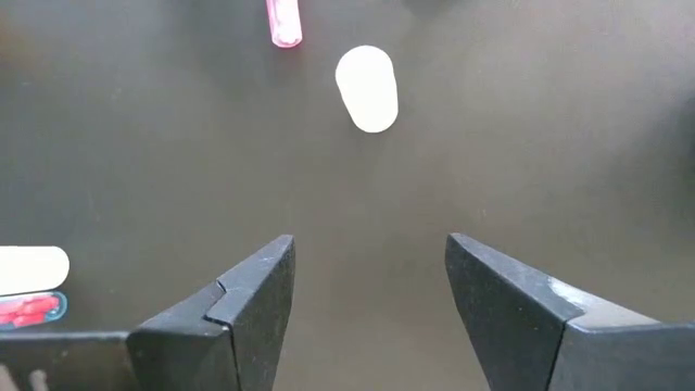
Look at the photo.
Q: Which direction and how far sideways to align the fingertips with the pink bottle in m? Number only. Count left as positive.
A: 0.059
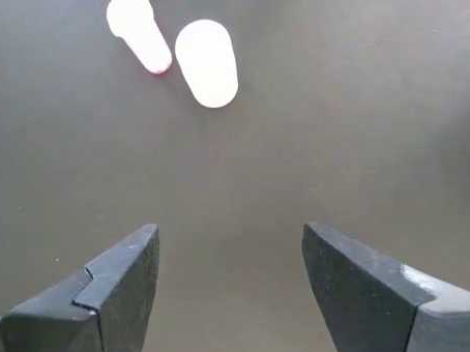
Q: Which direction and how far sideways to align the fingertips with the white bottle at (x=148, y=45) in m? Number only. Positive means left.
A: 0.050
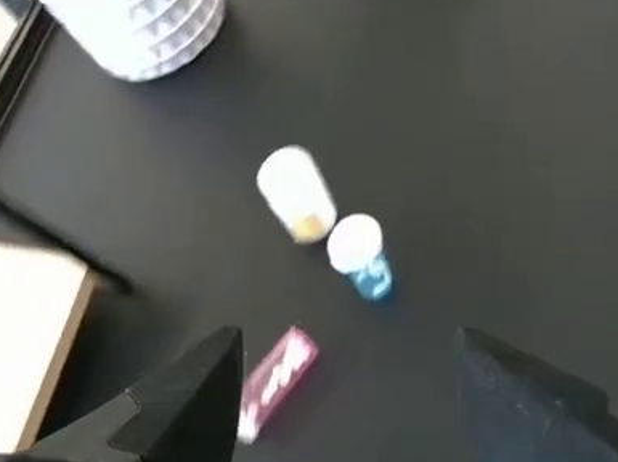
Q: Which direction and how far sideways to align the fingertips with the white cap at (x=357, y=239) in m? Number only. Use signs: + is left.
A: -0.017
